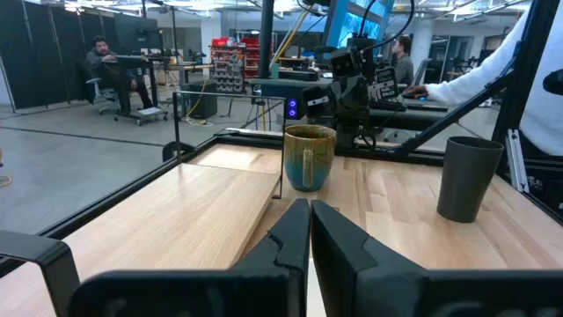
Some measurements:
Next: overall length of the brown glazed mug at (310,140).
12.5 centimeters
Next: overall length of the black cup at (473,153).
14.0 centimeters
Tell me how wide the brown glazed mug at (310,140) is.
8.7 centimeters
